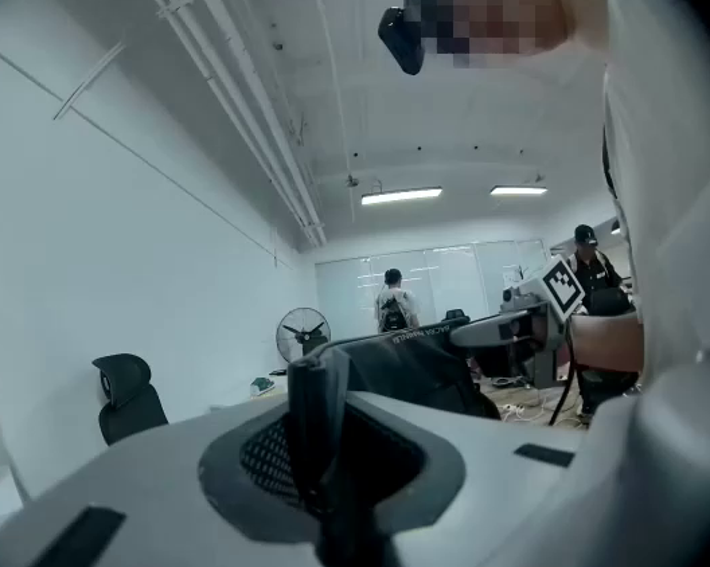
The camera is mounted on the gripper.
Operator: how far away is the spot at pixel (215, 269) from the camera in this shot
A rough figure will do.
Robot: 53 in.
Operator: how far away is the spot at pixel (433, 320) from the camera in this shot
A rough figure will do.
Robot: 151 in.
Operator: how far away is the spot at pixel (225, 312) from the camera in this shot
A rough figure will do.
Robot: 55 in.
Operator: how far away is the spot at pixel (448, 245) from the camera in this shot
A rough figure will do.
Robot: 161 in.
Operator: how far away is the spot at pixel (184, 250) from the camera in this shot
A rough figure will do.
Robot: 40 in.
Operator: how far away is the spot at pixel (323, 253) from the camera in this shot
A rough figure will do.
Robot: 161 in.
